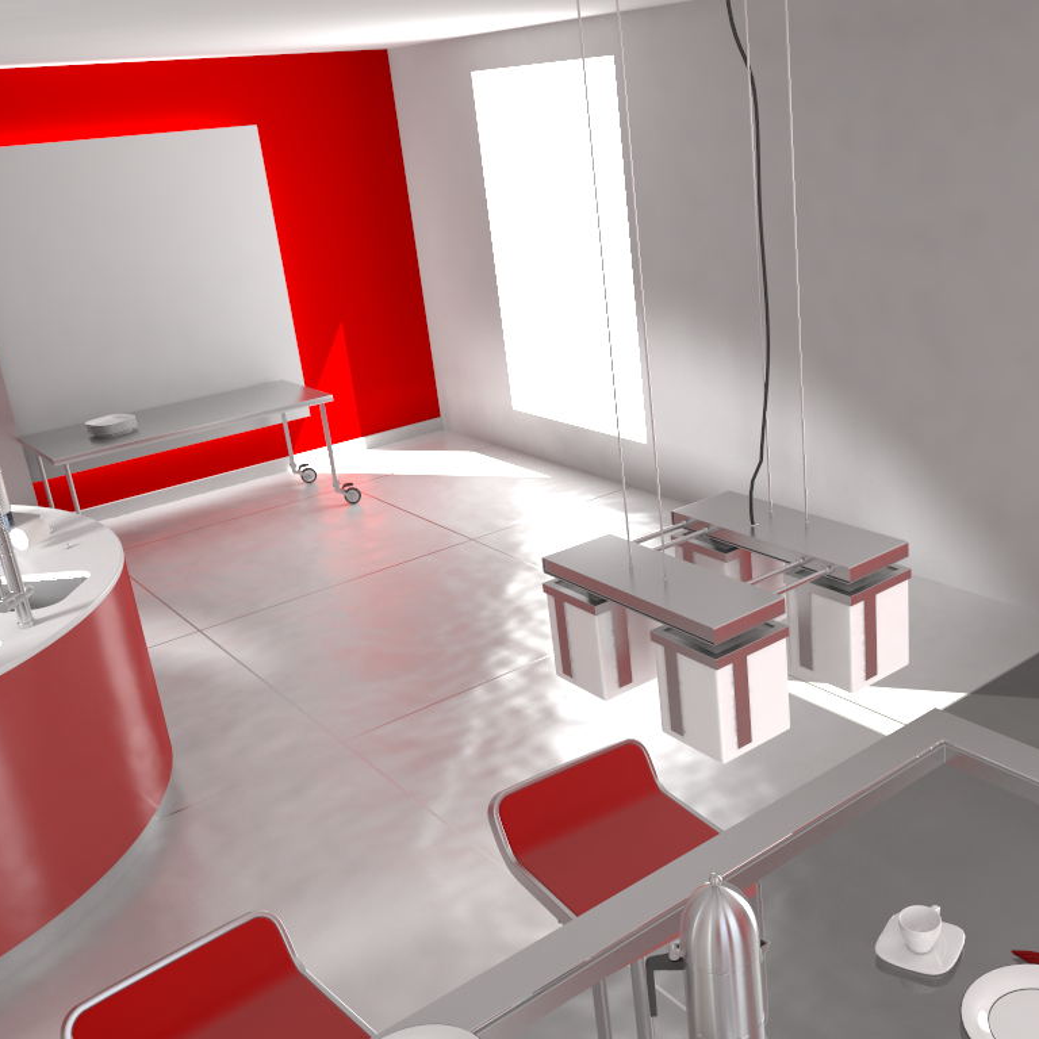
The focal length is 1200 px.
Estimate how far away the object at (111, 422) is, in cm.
657.1
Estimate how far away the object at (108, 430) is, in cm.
658.8
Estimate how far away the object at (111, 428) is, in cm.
658.4
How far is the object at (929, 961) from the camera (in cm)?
178.6
